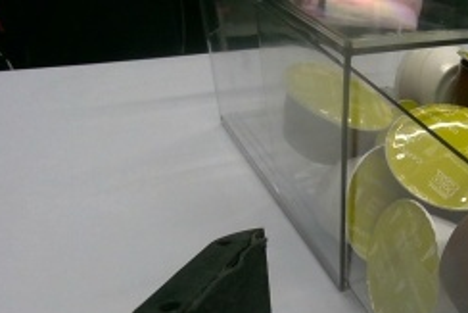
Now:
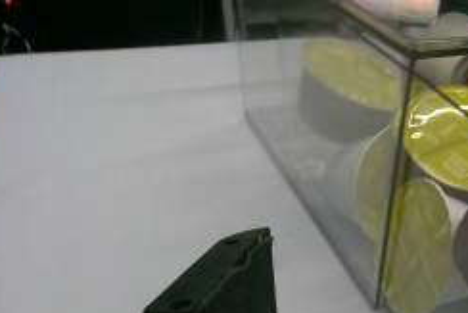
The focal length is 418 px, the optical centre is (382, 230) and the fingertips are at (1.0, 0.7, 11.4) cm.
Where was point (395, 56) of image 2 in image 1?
[339, 59]
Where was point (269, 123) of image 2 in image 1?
[245, 129]
